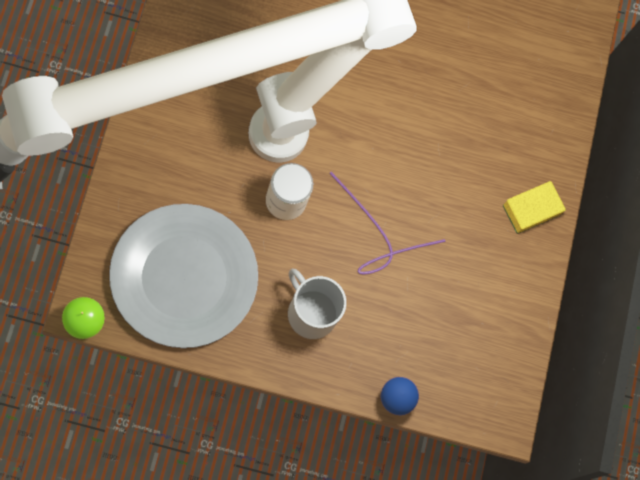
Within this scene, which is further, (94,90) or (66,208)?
(66,208)

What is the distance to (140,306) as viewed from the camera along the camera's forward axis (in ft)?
7.59

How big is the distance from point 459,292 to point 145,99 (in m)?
0.75

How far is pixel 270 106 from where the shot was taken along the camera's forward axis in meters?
2.26

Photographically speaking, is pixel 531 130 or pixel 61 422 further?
pixel 61 422

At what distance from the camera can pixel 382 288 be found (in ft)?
7.84

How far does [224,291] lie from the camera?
7.694ft

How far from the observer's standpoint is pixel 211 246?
2364 millimetres

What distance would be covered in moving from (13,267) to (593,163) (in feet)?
4.33

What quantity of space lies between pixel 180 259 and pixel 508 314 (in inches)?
23.67

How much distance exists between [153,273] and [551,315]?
0.72 metres

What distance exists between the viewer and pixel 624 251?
94.63 inches

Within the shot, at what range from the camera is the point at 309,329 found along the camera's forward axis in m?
2.28

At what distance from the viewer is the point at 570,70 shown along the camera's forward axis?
2553 mm

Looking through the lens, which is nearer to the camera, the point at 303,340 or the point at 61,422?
the point at 303,340

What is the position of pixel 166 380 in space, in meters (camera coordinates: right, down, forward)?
(-0.348, 0.319, 3.005)

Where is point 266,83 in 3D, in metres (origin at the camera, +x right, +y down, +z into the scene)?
(-0.092, -0.268, 2.269)

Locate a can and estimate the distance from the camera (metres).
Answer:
(289, 191), 2.299 metres
